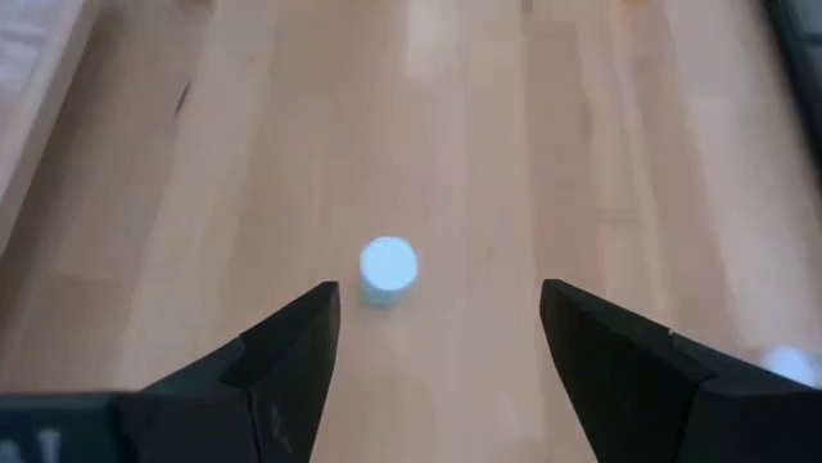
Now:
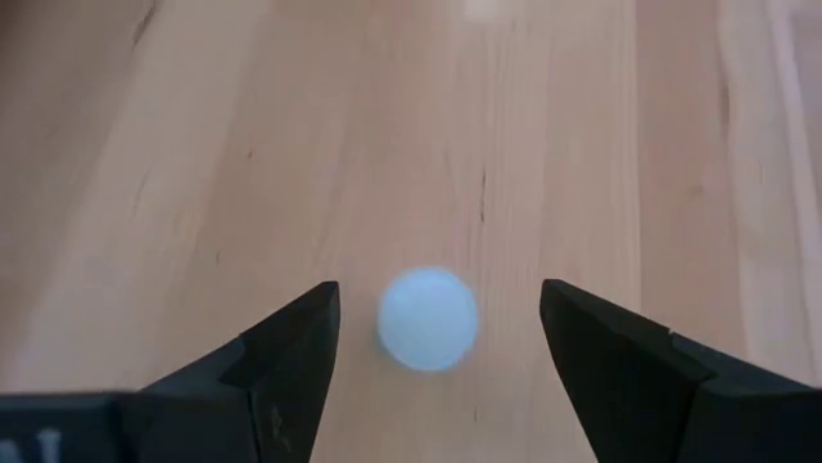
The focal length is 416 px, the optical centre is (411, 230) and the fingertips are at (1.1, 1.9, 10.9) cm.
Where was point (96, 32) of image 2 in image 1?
[149, 110]
